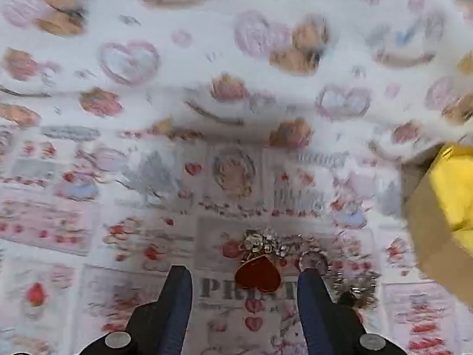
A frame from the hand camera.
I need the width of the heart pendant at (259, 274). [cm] About 2.4 centimeters.
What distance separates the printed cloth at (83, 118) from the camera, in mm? About 220 millimeters.
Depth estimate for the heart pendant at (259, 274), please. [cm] About 18.4 centimeters.
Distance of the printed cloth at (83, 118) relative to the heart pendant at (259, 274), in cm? About 15.9 centimeters.
